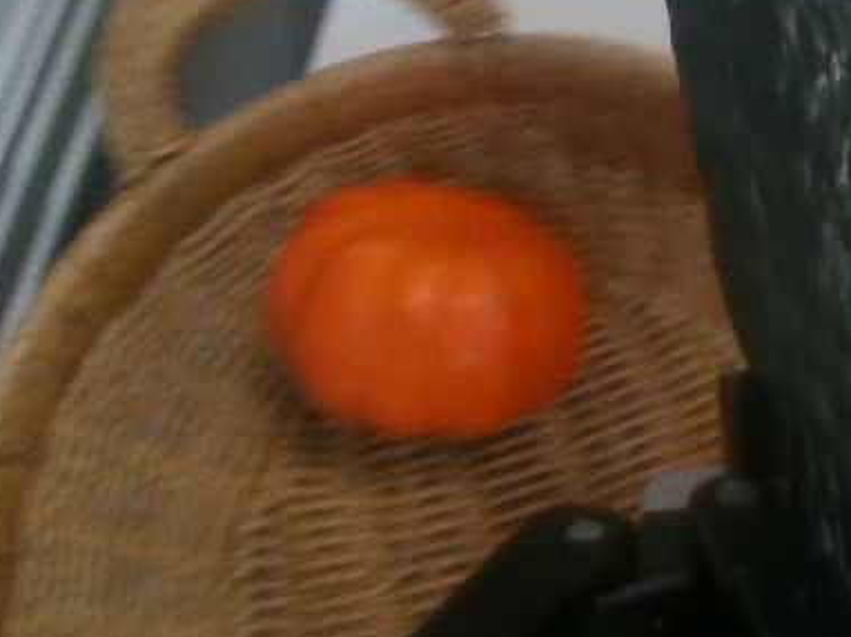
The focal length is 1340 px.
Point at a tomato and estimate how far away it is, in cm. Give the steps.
Position in the image: (428, 310)
Opposite edges: (265, 303), (588, 315)
Span in pixels = sqrt((588 - 265)^2 + (315 - 303)^2) = 323 px
Real span ≈ 8.1 cm
Distance = focal length * real span / span in pixels = 1340 * 8.1 / 323 = 33.6 cm
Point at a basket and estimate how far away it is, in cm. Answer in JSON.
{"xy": [139, 582], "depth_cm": 35.8}
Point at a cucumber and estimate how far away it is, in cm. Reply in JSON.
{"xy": [805, 134], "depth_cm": 16.2}
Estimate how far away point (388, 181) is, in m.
0.367
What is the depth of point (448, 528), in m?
0.370
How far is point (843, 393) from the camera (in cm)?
16.0
